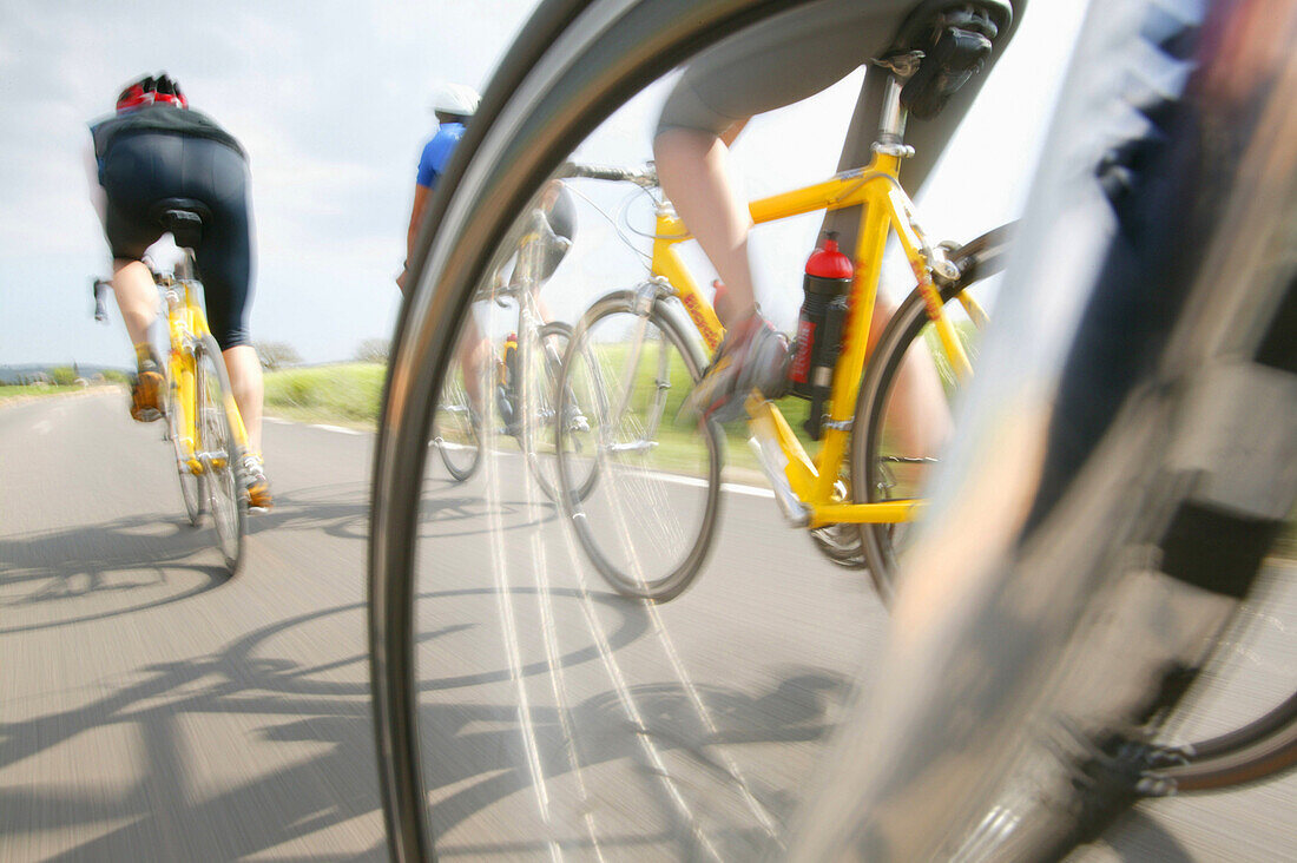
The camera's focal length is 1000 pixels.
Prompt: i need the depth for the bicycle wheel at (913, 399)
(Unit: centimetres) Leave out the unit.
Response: 152.1

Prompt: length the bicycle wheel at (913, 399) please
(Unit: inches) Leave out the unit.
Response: 22.0

